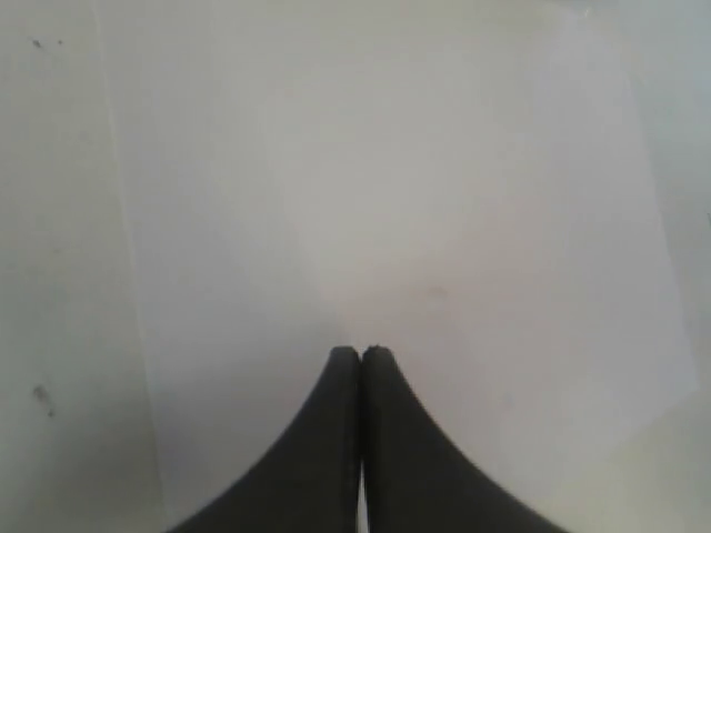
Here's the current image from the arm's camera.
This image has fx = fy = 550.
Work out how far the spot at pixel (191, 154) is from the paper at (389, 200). I'd say 6.6 cm.
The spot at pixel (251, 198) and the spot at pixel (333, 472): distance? Around 8.7 cm.
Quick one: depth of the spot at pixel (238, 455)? Roughly 12.8 cm.
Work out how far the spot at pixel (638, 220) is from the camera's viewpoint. Somewhere near 28.6 cm.
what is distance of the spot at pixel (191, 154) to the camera Looks like 13.6 cm.
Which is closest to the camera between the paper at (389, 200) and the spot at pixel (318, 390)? The spot at pixel (318, 390) sits closer.
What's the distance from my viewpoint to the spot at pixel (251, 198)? About 14.4 cm.
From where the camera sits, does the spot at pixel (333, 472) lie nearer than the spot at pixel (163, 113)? Yep
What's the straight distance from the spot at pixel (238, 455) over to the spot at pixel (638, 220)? Just about 24.3 cm.
